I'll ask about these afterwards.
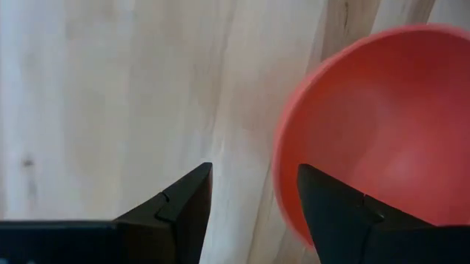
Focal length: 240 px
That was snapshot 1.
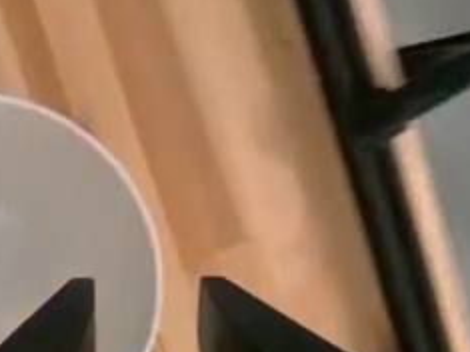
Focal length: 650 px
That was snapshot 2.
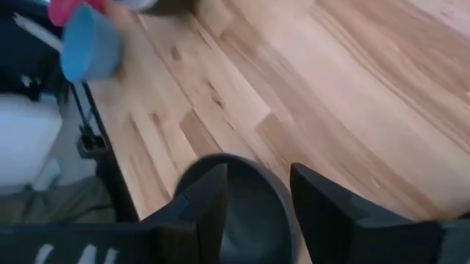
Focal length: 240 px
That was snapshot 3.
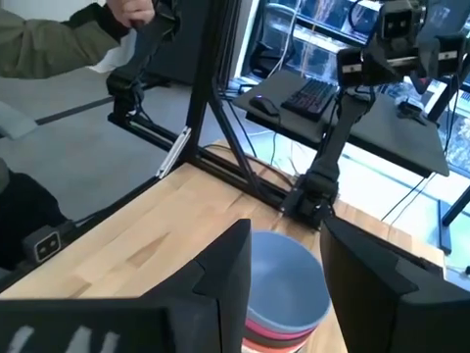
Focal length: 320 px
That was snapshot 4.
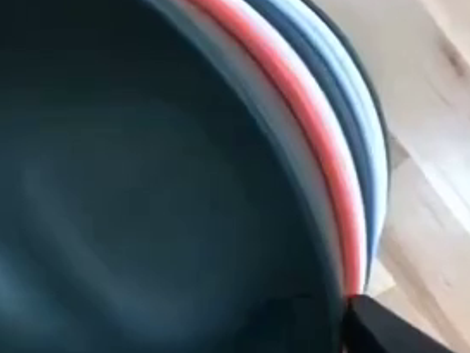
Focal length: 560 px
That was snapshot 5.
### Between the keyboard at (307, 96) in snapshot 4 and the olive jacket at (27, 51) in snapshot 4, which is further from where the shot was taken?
The keyboard, by depth.

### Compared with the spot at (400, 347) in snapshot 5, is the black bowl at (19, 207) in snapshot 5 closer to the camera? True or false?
false

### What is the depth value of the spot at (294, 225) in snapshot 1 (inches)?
Its depth is about 5.7 inches.

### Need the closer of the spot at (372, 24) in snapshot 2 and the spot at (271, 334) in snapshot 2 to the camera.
The spot at (271, 334) in snapshot 2 is closest.

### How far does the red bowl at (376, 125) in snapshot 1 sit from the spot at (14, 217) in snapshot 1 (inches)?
I'd say 12.6 inches.

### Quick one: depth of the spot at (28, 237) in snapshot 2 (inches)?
The spot at (28, 237) in snapshot 2 sits about 12.2 inches away.

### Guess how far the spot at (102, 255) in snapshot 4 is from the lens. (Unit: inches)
Looks like 24.6 inches.

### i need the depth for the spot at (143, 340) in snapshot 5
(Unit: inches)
Roughly 6.4 inches from the viewpoint.

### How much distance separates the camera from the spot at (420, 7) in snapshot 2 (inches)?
It's 52.8 inches away.

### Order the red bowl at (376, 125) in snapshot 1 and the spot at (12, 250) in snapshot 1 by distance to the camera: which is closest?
That would be the spot at (12, 250) in snapshot 1.

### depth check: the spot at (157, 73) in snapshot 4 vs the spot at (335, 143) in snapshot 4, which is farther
The spot at (157, 73) in snapshot 4 is deeper.

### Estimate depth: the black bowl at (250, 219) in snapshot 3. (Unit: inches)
I'd estimate 11.0 inches.

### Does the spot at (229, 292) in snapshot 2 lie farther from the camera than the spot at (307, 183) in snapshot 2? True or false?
false

